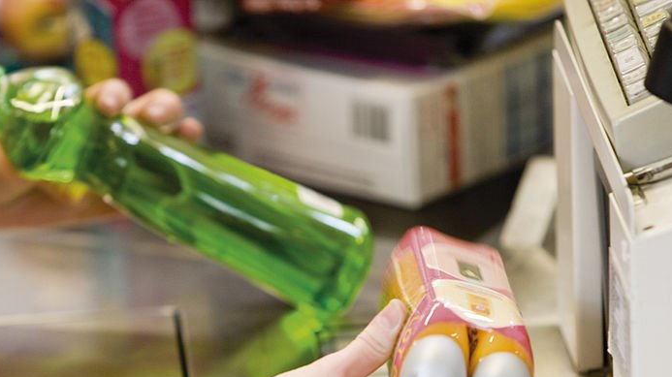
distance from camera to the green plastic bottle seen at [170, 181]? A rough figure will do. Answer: 47 inches
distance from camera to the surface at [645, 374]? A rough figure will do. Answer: 36 inches
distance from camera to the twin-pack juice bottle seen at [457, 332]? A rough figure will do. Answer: 37 inches
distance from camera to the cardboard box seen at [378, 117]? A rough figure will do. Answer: 53 inches
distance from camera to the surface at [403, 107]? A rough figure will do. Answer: 52 inches
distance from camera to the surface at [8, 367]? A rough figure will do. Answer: 47 inches
